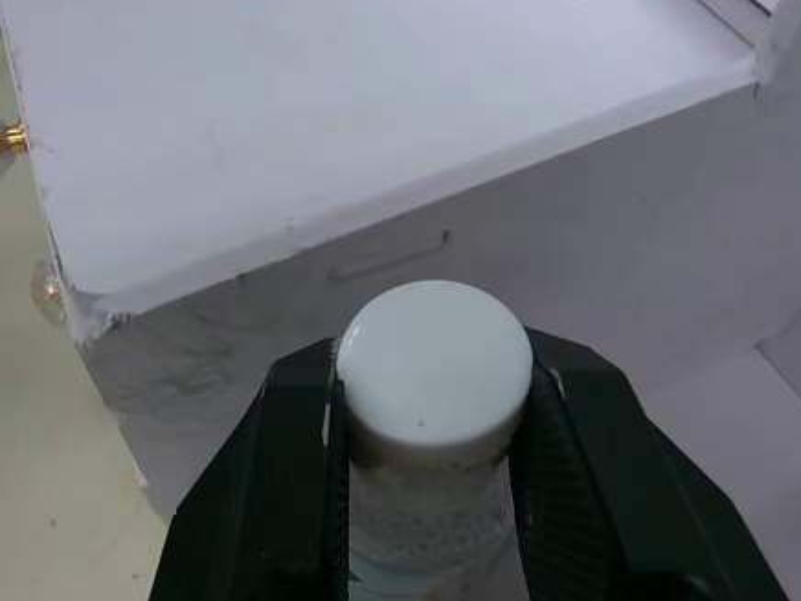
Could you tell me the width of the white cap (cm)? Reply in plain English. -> Looks like 2.2 centimetres.
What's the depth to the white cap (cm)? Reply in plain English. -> Somewhere near 8.4 centimetres.
